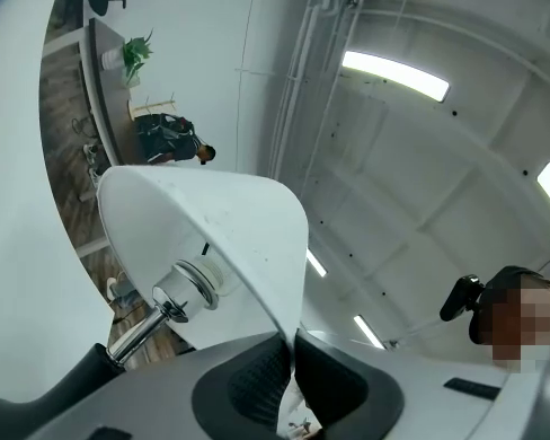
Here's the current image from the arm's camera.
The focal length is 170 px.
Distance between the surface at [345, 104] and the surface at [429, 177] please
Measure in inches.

Best guess: 76.8 inches.

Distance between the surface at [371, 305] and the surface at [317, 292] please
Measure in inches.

Best guess: 52.0 inches.

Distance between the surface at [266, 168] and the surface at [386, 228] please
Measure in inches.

Best guess: 112.5 inches.

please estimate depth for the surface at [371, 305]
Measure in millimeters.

Close to 3040 millimeters.

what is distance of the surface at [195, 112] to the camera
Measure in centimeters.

Depth: 241.7 centimeters.

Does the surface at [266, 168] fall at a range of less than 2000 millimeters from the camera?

no

